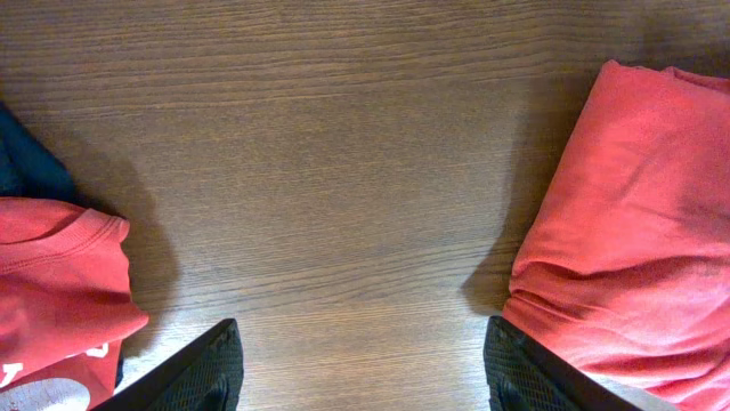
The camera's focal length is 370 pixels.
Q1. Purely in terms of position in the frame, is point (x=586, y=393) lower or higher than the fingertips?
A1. Lower.

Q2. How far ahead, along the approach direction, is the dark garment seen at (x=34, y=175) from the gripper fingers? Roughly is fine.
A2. 17 cm.

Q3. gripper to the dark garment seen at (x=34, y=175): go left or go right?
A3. Left.

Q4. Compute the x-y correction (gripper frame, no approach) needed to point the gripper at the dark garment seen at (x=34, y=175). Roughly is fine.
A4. 23 cm to the left, 2 cm down.

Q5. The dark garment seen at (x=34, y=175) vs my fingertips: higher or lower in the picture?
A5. Higher.

